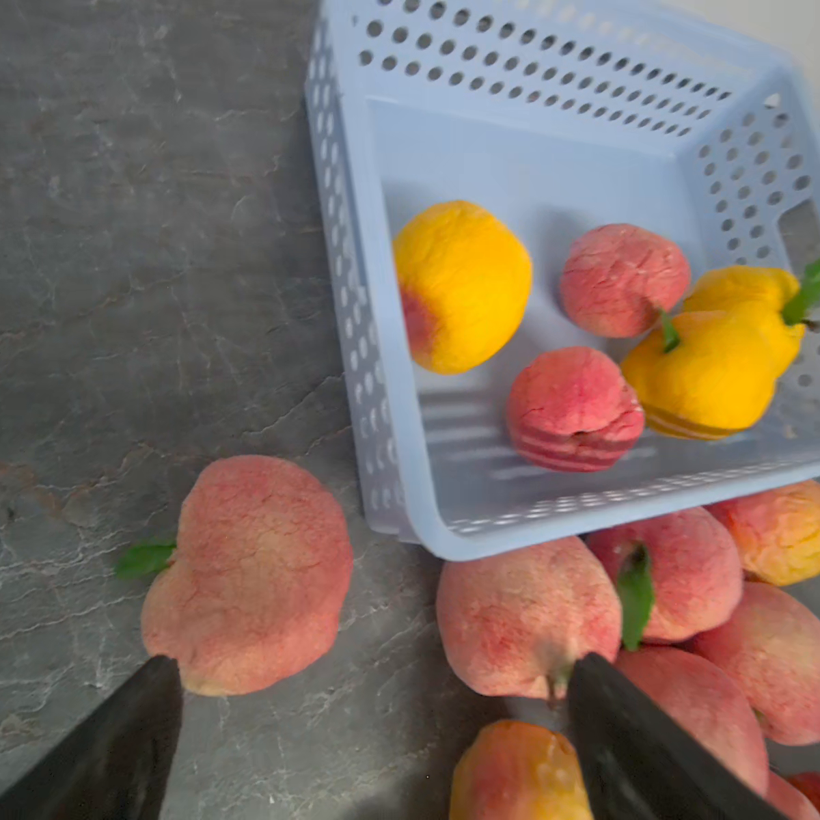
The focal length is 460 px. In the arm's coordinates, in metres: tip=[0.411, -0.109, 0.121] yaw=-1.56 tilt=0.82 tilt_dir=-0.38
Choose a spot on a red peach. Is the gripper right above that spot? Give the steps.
Red peach: pixel (247, 596)
Where the gripper would land: (306, 631)
Gap right in the picture ≈ -0.020 m
Gap up in the picture ≈ 0.010 m
Picture right, in the arm's axes = (cos(yaw), sin(yaw)) = (cos(-1.56), sin(-1.56)) = (0.011, -1.000)
Picture up, in the arm's axes = (-sin(yaw), cos(yaw)) = (1.000, 0.011)
Move = gap right × picture right + gap up × picture up = -0.020 × (0.011, -1.000) + 0.010 × (1.000, 0.011) = (0.010, 0.020) m
Target = tip + move = (0.411, -0.109) + (0.010, 0.020) = (0.421, -0.089) m
Distance to move = √(0.010² + 0.020²) = 0.022 m
Lined up (within 0.02 m)? 0.022 ≥ 0.02, so no
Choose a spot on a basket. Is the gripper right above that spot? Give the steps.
Basket: pixel (579, 115)
Where the gripper would land: (306, 631)
Gap right in the picture ≈ 0.189 m
Gap up in the picture ≈ 0.292 m
Picture right, in the arm's axes = (cos(yaw), sin(yaw)) = (cos(-1.56), sin(-1.56)) = (0.011, -1.000)
Picture up, in the arm's axes = (-sin(yaw), cos(yaw)) = (1.000, 0.011)
Move = gap right × picture right + gap up × picture up = 0.189 × (0.011, -1.000) + 0.292 × (1.000, 0.011) = (0.294, -0.186) m
Target = tip + move = (0.411, -0.109) + (0.294, -0.186) = (0.705, -0.295) m
Distance to move = √(0.294² + (-0.186)²) = 0.348 m
Lined up (within 0.02 m)? 0.348 ≥ 0.02, so no
